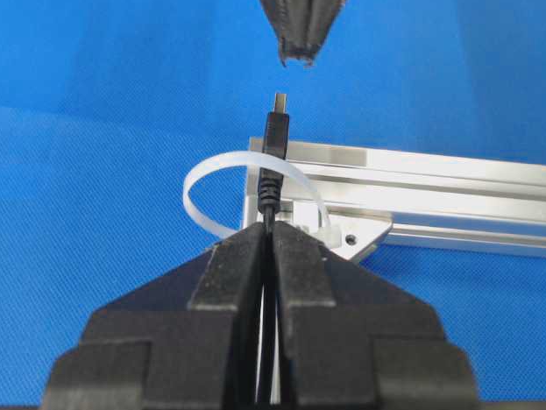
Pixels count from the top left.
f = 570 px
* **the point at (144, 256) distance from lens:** 23 cm.
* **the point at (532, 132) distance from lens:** 29 cm.
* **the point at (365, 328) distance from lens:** 8 cm.
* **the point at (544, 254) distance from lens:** 25 cm.
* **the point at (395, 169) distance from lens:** 23 cm.
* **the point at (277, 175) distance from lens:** 16 cm.
